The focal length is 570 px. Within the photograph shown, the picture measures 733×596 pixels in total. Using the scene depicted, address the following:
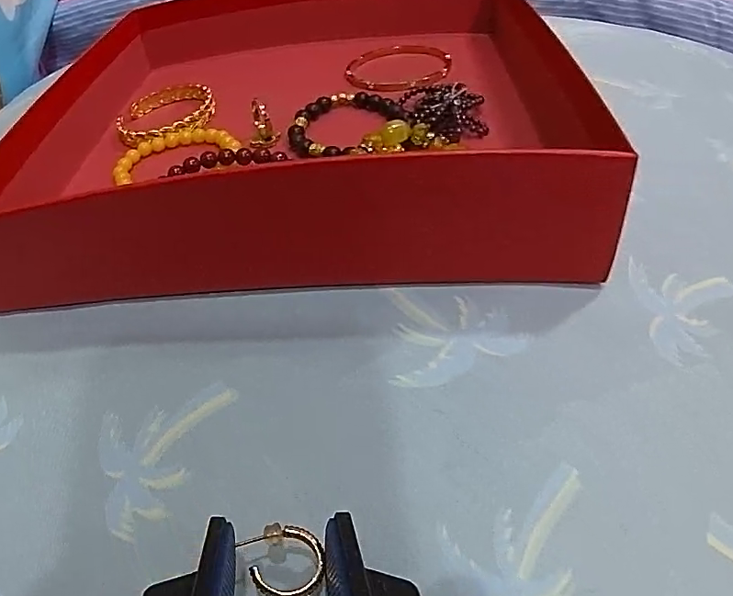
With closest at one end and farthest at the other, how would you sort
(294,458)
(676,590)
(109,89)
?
(676,590) < (294,458) < (109,89)

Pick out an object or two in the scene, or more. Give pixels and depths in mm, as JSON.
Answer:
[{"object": "round light-blue palm-print bench", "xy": [693, 441], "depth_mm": 140}]

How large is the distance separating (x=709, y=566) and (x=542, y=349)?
8.0 centimetres

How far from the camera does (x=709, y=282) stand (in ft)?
0.592

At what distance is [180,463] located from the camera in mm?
149

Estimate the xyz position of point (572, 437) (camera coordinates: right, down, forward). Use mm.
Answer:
(57, 36, 145)

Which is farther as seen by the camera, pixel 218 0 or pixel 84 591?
pixel 218 0

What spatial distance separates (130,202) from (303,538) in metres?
0.110

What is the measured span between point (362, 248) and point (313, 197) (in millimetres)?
24

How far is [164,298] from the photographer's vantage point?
0.643 feet

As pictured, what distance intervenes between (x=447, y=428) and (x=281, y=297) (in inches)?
2.87

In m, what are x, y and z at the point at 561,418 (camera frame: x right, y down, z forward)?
(0.055, 0.031, 0.150)

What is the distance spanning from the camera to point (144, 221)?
0.168m

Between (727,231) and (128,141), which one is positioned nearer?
(727,231)

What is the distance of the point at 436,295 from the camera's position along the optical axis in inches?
7.23

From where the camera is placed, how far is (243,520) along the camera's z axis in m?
0.136

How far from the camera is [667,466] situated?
0.136m

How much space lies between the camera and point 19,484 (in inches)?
5.79
